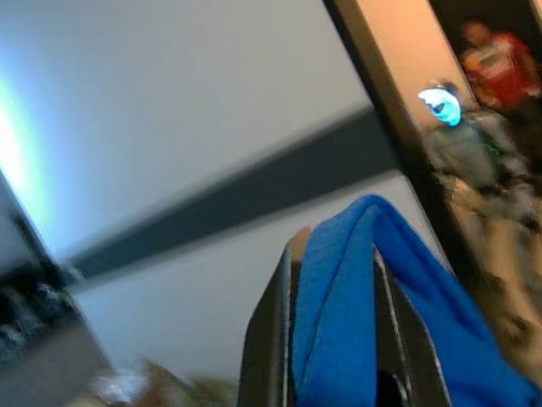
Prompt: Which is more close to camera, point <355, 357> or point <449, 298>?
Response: I'd say point <355, 357>.

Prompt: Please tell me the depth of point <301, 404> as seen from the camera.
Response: Point <301, 404> sits about 6.4 cm away.

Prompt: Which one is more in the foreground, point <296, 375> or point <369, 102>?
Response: Point <296, 375> is in front.

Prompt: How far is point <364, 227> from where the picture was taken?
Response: 8.8 cm, roughly.

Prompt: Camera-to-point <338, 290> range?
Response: Approximately 7.5 cm.

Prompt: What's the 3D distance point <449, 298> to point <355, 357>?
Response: Straight line: 5.7 cm.

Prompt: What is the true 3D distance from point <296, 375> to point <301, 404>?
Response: It comes to 0.4 cm.

